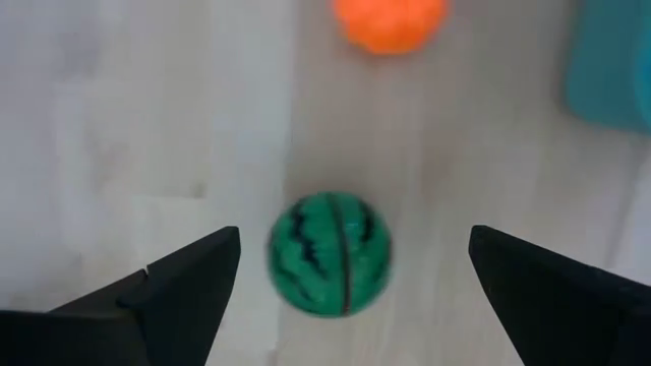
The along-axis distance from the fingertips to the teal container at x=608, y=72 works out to 44 mm.
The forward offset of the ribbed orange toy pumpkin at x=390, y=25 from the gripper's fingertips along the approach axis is 58 mm.
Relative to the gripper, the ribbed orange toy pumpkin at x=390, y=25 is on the right.
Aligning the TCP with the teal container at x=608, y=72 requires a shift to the right.
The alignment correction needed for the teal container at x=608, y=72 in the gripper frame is 104 mm to the right and 54 mm up.
